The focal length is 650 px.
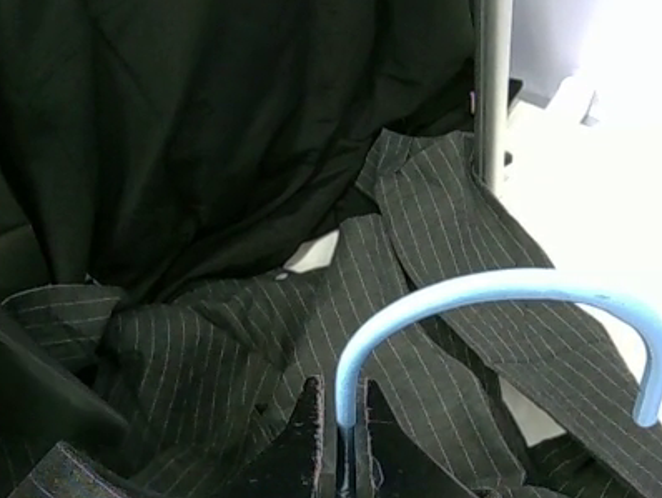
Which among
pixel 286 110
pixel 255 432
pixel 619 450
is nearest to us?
pixel 619 450

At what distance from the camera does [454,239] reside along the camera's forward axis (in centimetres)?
49.3

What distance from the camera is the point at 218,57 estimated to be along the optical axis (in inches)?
16.72

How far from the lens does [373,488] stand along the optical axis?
8.3 cm

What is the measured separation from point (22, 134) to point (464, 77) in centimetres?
39.8

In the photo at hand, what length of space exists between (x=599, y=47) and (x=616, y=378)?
35.2 centimetres

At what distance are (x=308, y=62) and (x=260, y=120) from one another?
59mm

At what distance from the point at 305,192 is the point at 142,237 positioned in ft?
0.549

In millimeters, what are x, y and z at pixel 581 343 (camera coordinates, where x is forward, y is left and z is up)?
(421, -166, -63)

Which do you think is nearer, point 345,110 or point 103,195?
point 103,195

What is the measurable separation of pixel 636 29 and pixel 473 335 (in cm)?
33.6

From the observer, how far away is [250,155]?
49.2 cm

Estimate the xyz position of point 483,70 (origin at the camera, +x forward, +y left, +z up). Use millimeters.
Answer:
(444, -102, 118)

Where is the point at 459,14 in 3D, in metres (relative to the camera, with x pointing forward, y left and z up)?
(0.571, -0.110, 0.199)

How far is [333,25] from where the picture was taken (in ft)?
1.628

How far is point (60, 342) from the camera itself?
42.6 centimetres

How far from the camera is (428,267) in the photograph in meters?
0.473

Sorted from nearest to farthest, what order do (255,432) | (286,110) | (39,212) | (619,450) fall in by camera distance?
1. (619,450)
2. (39,212)
3. (255,432)
4. (286,110)

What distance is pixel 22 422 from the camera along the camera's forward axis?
207 millimetres

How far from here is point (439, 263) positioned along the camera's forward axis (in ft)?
1.564

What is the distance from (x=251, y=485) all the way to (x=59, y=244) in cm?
34.6

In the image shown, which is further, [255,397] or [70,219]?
[255,397]

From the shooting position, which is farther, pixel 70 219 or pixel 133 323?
pixel 133 323
